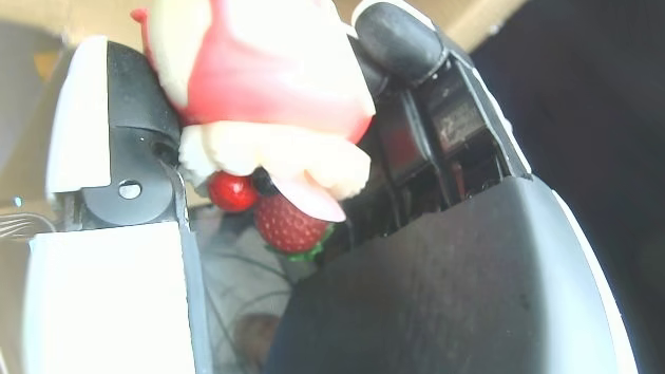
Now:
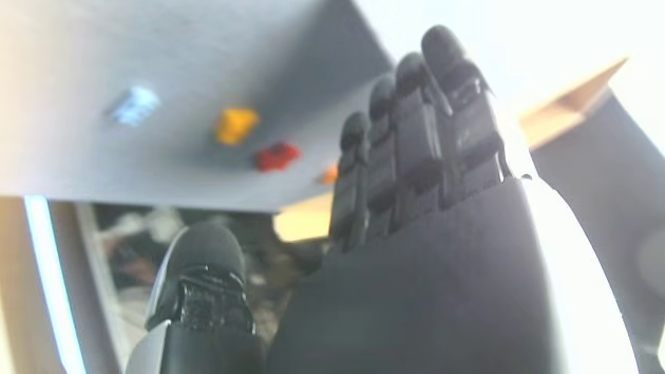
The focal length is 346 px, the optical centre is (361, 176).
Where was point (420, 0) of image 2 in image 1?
out of view
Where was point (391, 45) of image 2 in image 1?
out of view
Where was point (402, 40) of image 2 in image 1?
out of view
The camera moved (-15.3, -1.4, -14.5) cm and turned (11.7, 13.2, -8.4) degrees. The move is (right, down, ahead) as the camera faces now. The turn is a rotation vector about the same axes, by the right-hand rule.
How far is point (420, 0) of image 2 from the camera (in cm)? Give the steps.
Same point in image 1: out of view, so can't triangulate
Estimated depth ≈ 24.0 cm
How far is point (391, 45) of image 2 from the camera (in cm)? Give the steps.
Same point in image 1: out of view, so can't triangulate
Estimated depth ≈ 24.2 cm
